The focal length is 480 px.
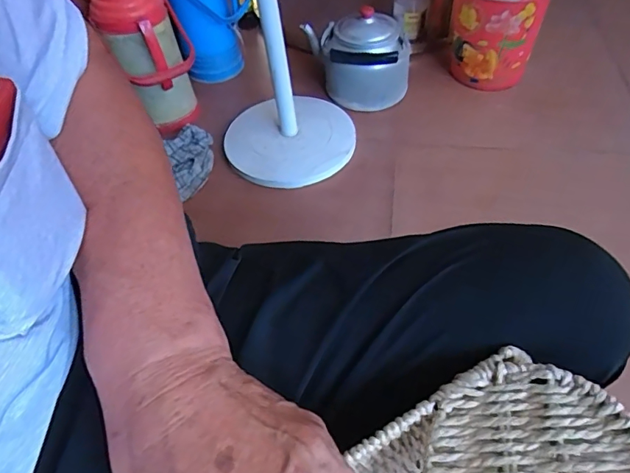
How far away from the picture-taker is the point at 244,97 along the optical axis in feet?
3.953

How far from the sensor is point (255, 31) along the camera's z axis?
1.394 meters

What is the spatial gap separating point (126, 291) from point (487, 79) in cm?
117.4

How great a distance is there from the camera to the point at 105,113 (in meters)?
0.303

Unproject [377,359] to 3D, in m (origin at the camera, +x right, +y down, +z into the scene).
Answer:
(0.041, 0.079, 0.311)

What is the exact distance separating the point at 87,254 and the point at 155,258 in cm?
3.5

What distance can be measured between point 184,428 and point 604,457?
7.94 inches

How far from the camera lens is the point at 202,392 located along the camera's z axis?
22.6cm

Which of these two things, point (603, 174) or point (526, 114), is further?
point (526, 114)

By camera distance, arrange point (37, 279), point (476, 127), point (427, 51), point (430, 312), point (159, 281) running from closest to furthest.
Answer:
point (37, 279) < point (159, 281) < point (430, 312) < point (476, 127) < point (427, 51)

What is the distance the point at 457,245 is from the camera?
12.70 inches

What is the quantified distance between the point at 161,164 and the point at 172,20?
882 mm

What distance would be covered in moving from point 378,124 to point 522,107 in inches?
15.18

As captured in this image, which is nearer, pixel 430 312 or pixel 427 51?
pixel 430 312

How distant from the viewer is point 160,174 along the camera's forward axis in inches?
11.67

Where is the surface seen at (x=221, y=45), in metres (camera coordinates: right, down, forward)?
(-0.243, -0.500, 1.250)

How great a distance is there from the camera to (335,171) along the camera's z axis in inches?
41.17

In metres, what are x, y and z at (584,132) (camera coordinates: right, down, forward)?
(0.638, -0.247, 1.080)

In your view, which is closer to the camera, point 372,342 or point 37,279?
point 37,279

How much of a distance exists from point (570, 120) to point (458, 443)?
1097 millimetres

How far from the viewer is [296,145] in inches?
42.79

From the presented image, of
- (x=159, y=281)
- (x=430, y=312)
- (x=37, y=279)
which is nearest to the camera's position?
(x=37, y=279)

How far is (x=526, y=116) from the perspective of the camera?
3.831ft
